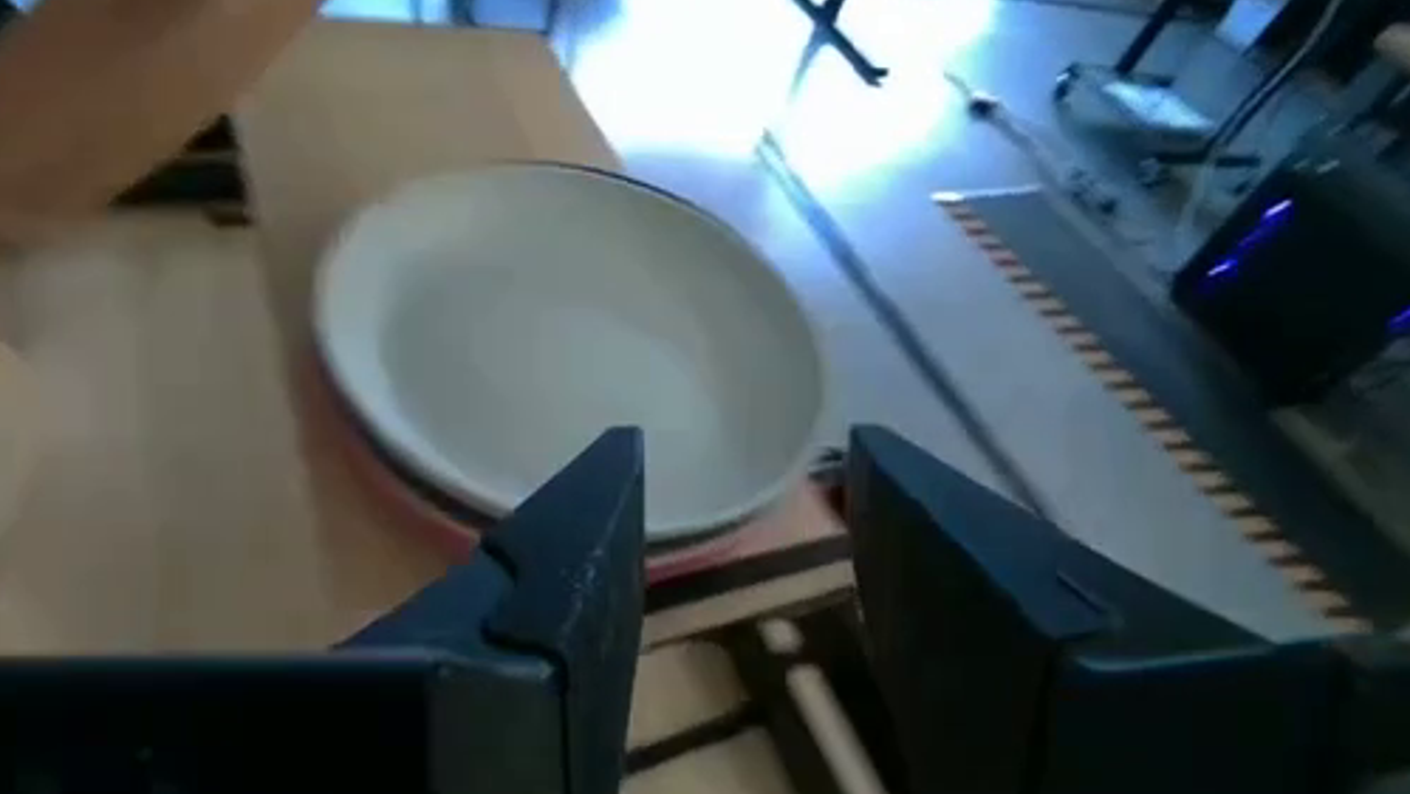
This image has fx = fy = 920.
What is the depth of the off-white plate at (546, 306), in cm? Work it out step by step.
True size ≈ 19.1 cm
Edges: (316, 305), (823, 389)
Size in pixels = √((823 - 316)² + (389 - 305)²) = 514 px
Depth = focal length · true size / size in pixels = 920 · 19.1 / 514 = 34.2 cm
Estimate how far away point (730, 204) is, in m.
2.40
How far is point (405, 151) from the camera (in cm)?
70.6
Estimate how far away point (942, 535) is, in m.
0.08
